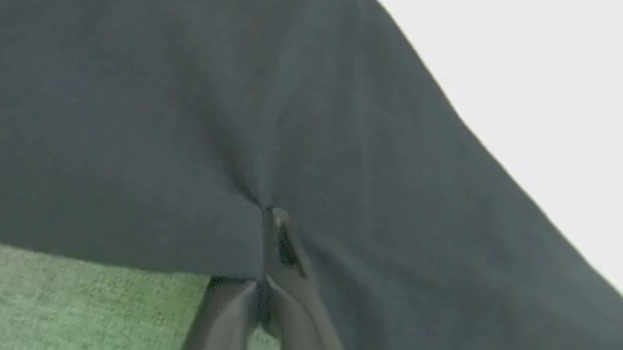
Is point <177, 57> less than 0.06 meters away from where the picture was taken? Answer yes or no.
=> No
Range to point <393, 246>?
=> About 0.123 meters
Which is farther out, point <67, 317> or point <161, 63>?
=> Point <161, 63>
